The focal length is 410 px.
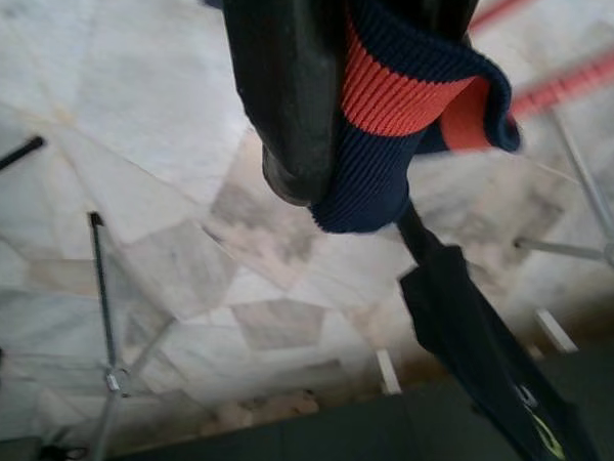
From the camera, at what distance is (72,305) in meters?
1.024

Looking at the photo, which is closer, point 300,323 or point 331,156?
point 331,156

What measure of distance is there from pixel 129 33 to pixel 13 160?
0.306 m

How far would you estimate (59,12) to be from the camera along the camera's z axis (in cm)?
64.6

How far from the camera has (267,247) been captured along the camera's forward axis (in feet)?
3.279

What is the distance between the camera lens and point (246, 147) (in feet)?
2.745

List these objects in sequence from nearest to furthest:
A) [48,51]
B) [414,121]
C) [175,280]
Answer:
[414,121], [48,51], [175,280]

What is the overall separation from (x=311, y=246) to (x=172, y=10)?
580 millimetres

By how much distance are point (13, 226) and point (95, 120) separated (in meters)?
0.322

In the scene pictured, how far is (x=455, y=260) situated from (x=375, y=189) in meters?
0.542

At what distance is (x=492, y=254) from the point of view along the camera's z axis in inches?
44.33

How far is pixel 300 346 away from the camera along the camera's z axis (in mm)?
1258

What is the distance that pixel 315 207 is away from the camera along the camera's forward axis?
0.092 m

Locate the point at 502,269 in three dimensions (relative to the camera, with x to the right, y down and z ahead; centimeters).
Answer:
(56.3, 11.4, 117.1)

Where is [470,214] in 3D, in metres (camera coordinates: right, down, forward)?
(0.408, -0.039, 1.023)

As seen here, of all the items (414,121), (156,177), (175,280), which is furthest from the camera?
(175,280)

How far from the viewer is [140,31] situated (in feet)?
2.231

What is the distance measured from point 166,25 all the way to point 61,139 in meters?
0.302

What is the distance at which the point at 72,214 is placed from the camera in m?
0.864

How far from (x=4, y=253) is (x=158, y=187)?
0.386 m

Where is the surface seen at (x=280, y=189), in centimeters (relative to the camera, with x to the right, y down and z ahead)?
(-0.5, -0.8, 8.3)

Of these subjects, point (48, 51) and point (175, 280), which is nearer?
point (48, 51)
